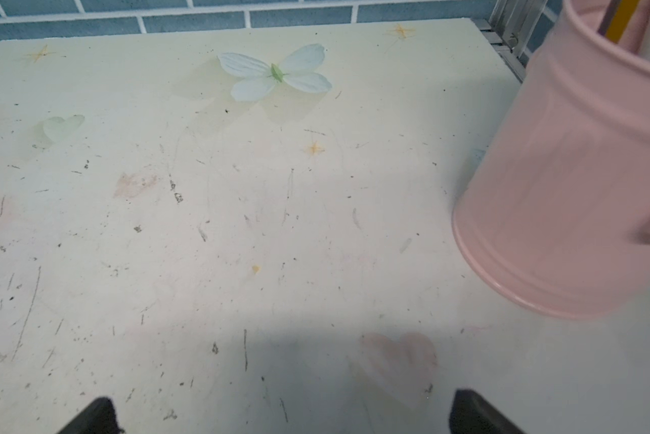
- What lateral correction lines the TCP up with the pink cup?
A) left: 117 millimetres
B) right: 117 millimetres
- B
- How far into the scene is the pink cup, counting from the camera?
A) 351 millimetres
B) 119 millimetres
C) 603 millimetres
D) 204 millimetres
- B
- Which direction along the image's vertical axis must the gripper shift to point at the pink cup?
A) up
B) down
- A
